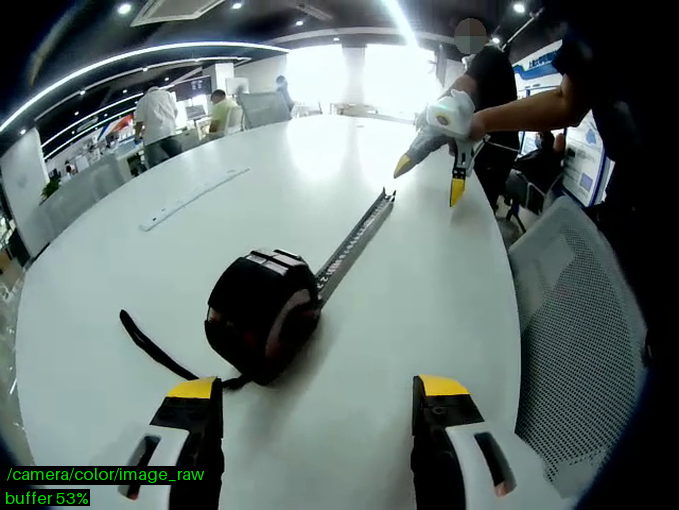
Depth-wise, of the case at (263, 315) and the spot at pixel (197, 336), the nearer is the case at (263, 315).
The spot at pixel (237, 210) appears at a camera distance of 35.5 centimetres.
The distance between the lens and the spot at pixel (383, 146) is 69.8 centimetres.
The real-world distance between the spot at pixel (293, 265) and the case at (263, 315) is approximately 3.7 centimetres.
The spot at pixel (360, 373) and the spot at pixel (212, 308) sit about 11.9 centimetres from each other.
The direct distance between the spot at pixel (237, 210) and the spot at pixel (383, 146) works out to 59.5 centimetres.
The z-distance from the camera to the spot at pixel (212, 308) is 12.4 centimetres.
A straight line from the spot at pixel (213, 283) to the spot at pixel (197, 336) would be 7.1 centimetres long.
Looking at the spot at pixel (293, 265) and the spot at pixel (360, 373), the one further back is the spot at pixel (360, 373).
